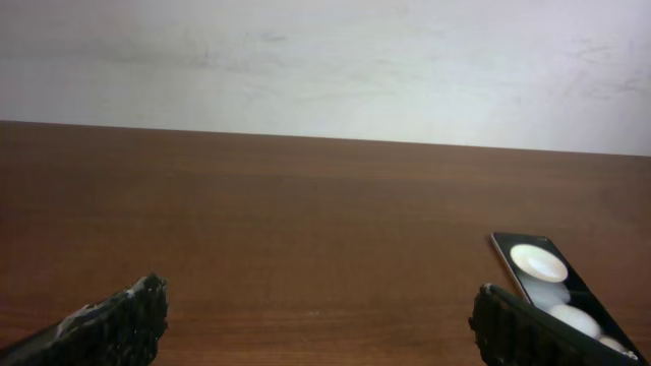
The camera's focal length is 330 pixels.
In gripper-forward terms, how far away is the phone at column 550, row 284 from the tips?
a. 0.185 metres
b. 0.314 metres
a.
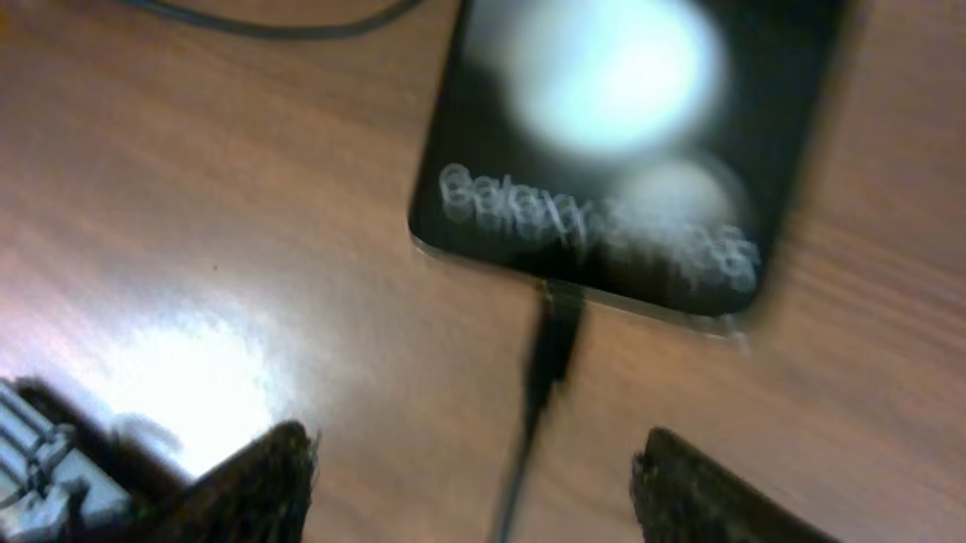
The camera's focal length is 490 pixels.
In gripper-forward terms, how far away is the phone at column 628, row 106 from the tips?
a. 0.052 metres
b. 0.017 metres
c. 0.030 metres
c.
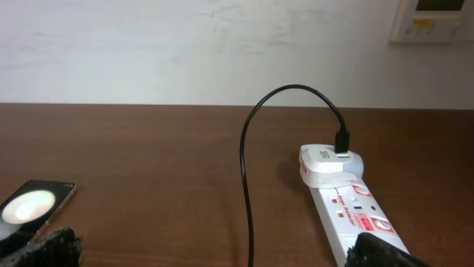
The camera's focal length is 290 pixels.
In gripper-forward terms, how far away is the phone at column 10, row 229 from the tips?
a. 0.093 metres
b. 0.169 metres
b.
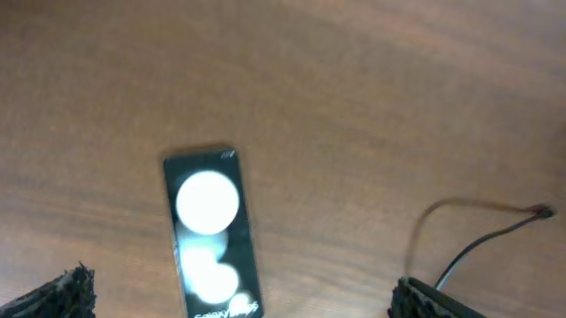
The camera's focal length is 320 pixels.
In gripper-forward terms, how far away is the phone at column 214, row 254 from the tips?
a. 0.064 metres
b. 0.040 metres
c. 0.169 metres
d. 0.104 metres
c.
